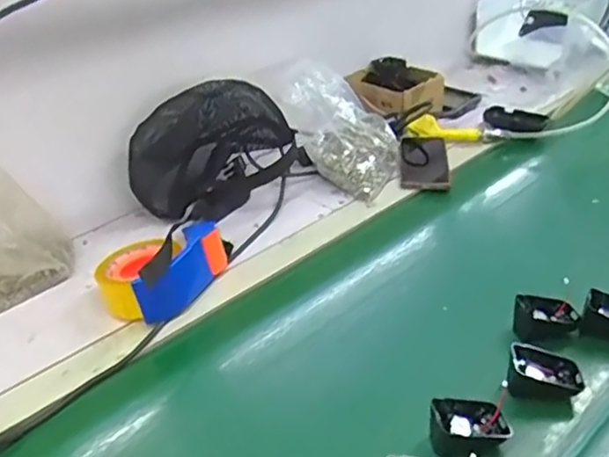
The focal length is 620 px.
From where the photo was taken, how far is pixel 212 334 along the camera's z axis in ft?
2.624

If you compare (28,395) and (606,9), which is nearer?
(28,395)

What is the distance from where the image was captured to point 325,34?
1.771 m

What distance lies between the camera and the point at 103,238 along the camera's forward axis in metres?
0.906

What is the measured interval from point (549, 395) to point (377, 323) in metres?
0.240

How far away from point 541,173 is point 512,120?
4.98 inches

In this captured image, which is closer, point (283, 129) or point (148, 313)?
point (148, 313)

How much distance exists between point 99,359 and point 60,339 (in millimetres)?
65

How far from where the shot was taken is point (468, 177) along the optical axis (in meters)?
1.114

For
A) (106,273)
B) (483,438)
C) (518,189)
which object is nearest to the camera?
(483,438)

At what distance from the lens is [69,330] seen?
2.377 ft

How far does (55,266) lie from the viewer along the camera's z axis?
2.643ft

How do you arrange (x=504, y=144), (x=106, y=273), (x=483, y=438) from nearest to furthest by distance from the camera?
(x=483, y=438), (x=106, y=273), (x=504, y=144)

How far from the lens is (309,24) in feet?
5.804

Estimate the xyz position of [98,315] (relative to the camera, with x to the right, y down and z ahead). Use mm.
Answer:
(-248, 104, 748)

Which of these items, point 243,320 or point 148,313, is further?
point 243,320

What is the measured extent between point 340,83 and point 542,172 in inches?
17.66

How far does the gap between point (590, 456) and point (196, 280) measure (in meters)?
0.446

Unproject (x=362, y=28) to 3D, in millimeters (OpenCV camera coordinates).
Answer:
(156, -541, 1681)

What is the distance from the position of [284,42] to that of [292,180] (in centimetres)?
96.4

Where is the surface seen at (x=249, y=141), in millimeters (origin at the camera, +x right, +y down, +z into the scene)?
(-88, -140, 995)

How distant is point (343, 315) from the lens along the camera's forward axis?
78.2 centimetres

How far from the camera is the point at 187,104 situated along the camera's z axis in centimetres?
87.7
